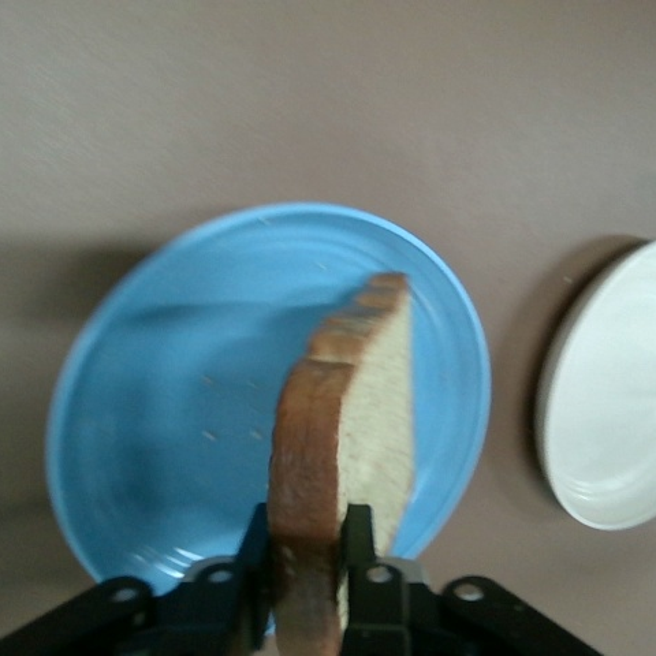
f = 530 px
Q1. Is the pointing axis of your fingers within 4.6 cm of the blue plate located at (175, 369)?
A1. No

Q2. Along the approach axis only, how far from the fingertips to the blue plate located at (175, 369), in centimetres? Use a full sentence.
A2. Ignoring sideways offset, the blue plate located at (175, 369) is ahead of the fingertips along the gripper's axis by 5.7 cm.

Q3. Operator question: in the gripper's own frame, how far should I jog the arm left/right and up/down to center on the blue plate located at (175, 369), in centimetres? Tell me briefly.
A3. Shift 6.0 cm left and 4.3 cm up.

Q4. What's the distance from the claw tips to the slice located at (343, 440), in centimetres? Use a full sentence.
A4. Measured from the fingertips, the slice located at (343, 440) is 4.7 cm away.

